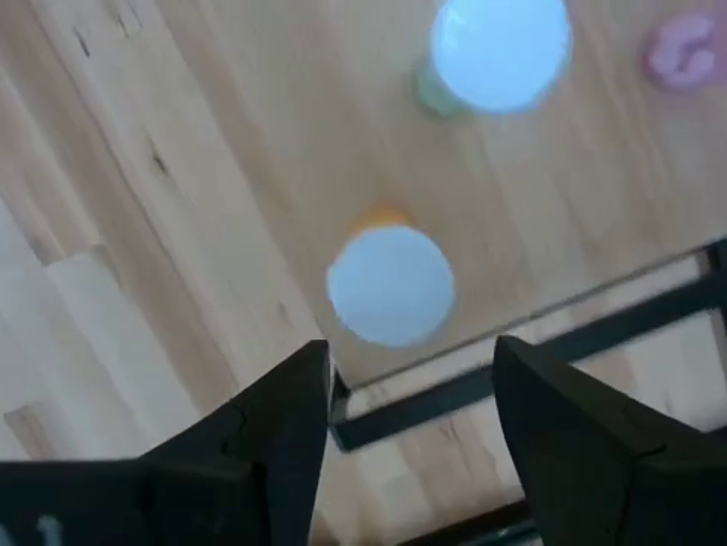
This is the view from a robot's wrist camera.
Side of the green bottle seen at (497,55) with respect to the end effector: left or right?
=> right
